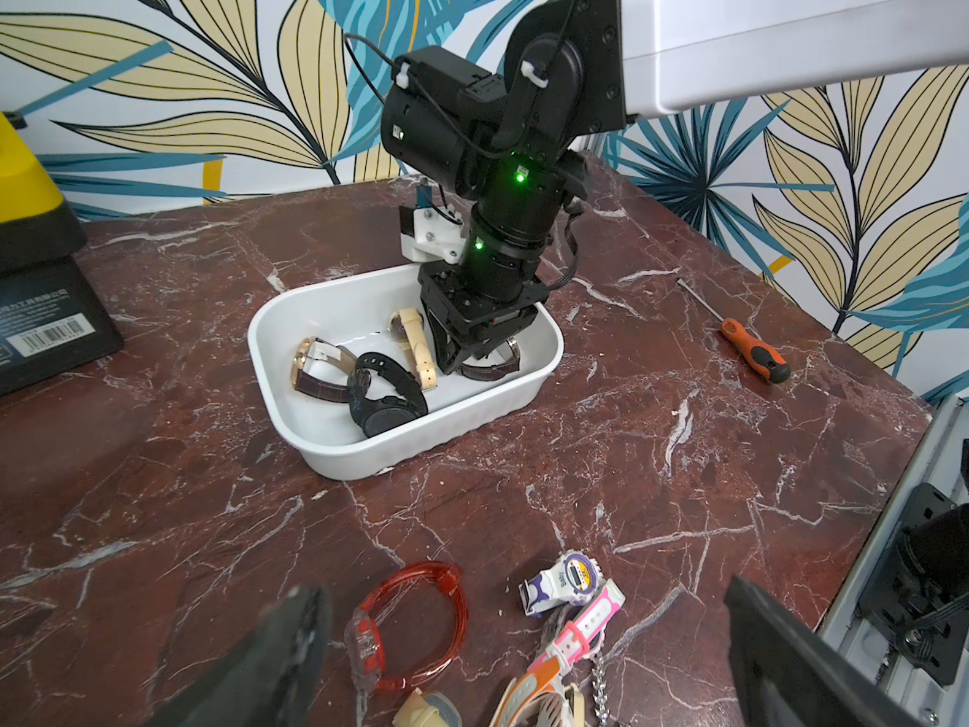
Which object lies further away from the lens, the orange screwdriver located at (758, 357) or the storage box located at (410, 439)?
Probably the orange screwdriver.

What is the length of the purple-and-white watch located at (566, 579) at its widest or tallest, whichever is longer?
6.0 centimetres.

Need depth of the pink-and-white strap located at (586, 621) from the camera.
Roughly 26.9 centimetres.

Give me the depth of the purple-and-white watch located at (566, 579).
The depth is 28.1 centimetres.

